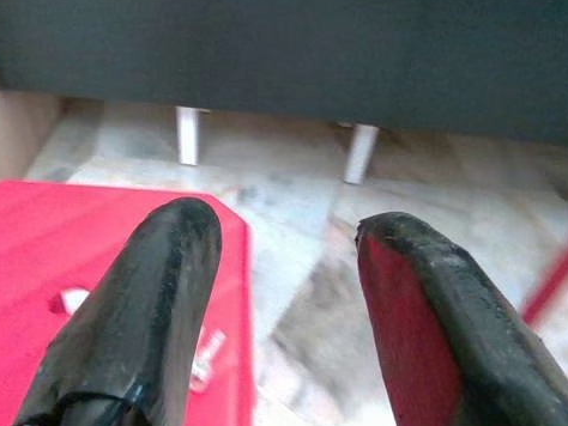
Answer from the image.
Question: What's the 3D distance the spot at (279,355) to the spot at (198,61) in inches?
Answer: 21.8 inches

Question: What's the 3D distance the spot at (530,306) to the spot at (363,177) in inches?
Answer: 34.9 inches

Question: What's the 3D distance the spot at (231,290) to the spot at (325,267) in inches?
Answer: 25.0 inches

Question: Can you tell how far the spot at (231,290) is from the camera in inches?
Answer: 14.6 inches

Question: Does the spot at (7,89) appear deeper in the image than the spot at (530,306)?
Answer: yes

